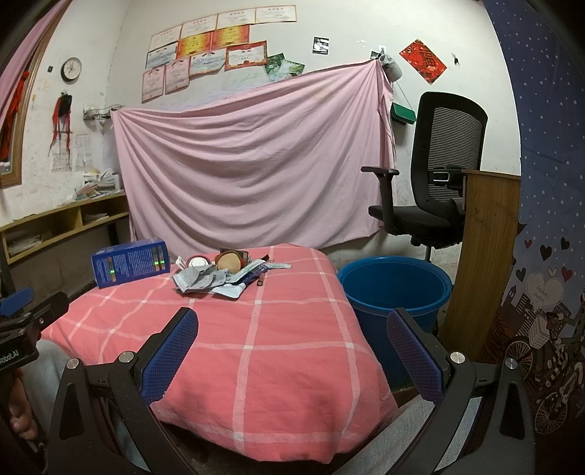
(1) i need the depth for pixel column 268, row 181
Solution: 124.0 centimeters.
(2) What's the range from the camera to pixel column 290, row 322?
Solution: 25.5 centimeters.
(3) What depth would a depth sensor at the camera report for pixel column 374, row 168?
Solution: 83.0 centimeters.
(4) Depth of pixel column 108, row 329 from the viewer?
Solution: 22.8 centimeters.
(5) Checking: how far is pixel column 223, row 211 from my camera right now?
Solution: 126.2 centimeters.
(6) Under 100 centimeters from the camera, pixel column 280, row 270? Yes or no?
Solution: Yes.
